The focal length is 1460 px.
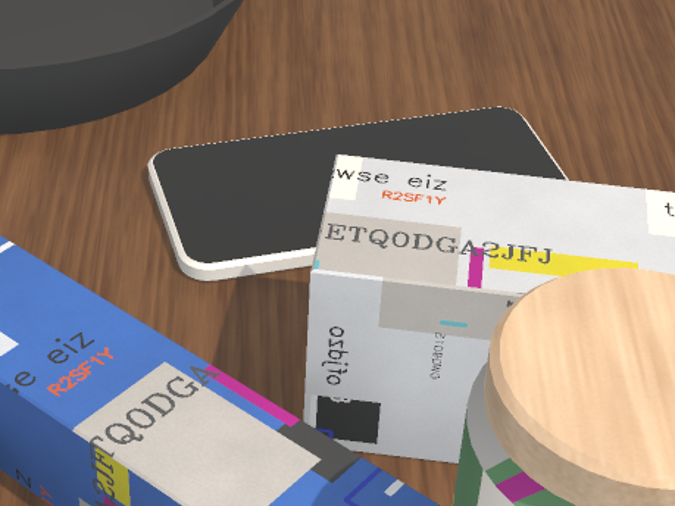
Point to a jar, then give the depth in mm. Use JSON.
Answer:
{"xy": [622, 461], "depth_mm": 291}

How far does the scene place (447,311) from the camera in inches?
16.73

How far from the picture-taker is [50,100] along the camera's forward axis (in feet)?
1.895

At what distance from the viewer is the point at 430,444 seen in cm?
46.0

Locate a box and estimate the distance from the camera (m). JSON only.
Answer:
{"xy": [158, 447], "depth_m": 0.406}

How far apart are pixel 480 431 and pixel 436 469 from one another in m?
0.144

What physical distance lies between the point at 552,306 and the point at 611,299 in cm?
1.4

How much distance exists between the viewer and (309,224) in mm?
545

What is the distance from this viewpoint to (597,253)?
43.4cm

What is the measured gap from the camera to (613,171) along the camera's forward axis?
596 millimetres

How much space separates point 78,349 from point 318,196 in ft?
0.491

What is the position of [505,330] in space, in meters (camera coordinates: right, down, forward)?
(0.037, 0.017, 0.321)

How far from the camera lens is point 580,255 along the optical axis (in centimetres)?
43.3

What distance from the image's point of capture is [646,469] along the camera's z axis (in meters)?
0.290

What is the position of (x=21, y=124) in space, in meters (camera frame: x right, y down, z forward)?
(-0.126, -0.051, 0.589)
